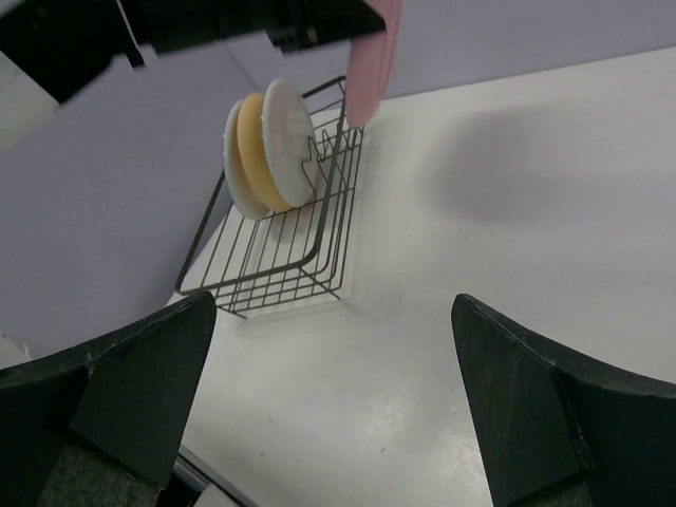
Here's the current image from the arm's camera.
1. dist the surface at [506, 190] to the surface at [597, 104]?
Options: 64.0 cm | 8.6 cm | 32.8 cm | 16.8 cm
16.8 cm
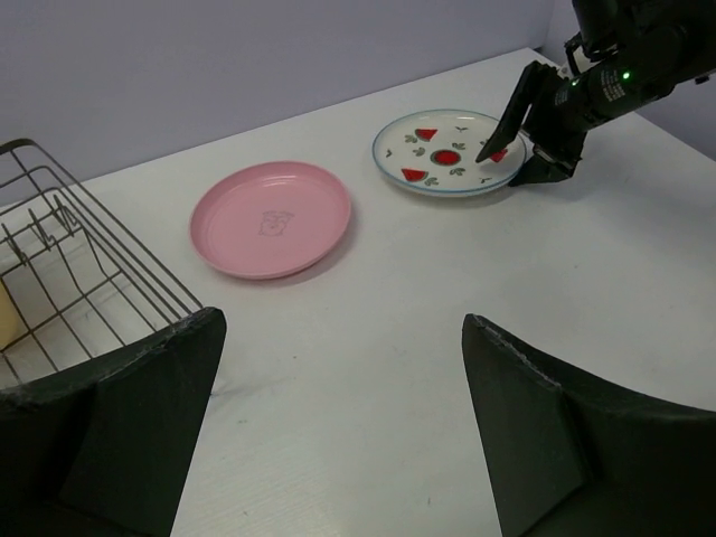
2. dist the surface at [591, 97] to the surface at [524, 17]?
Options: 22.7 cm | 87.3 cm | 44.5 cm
44.5 cm
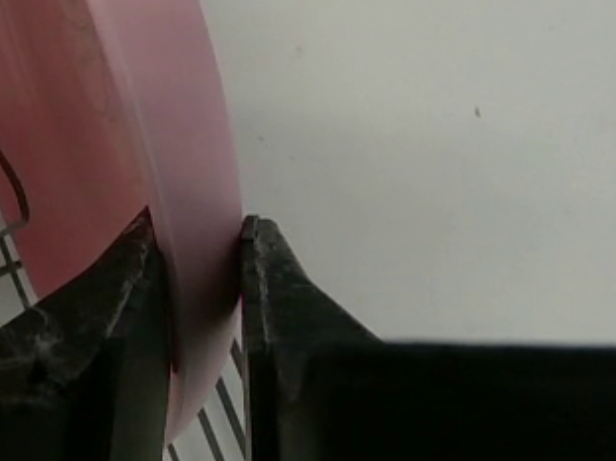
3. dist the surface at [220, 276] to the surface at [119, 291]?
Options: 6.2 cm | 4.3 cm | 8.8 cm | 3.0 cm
3.0 cm
